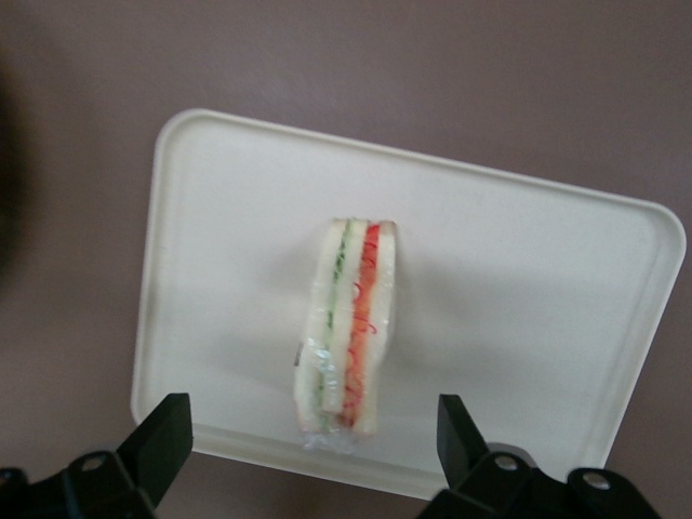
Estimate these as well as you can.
In the wrist camera view, aligning the jaws with the tray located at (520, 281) takes a move of 14.1 centimetres to the right and 1.5 centimetres up.
Along the camera's viewing axis, the sandwich is 25.4 centimetres out.
In the pointing direction, the distance still to close between the jaws and the tray is 15.1 centimetres.
